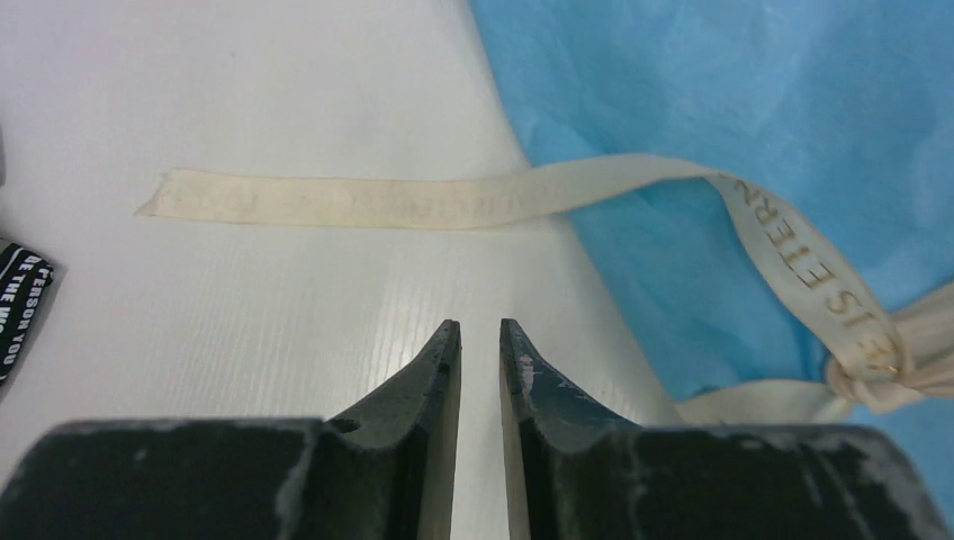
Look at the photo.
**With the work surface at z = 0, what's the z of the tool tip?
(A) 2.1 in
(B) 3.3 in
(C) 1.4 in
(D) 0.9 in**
(B) 3.3 in

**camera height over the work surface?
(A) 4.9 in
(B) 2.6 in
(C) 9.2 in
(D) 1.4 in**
(C) 9.2 in

